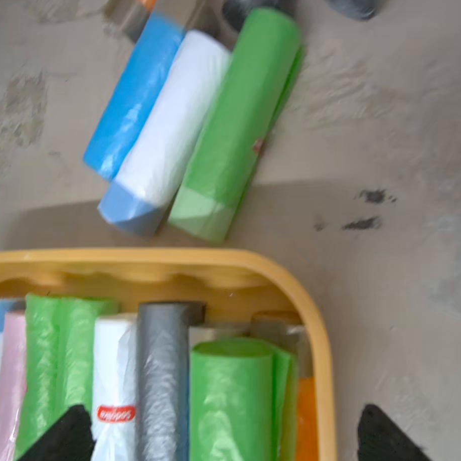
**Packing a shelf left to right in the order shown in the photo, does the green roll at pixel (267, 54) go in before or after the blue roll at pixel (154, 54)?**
after

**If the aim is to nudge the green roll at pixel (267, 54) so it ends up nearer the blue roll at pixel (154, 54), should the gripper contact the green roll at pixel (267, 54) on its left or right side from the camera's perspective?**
right

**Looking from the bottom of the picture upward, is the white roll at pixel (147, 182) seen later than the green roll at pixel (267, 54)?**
no

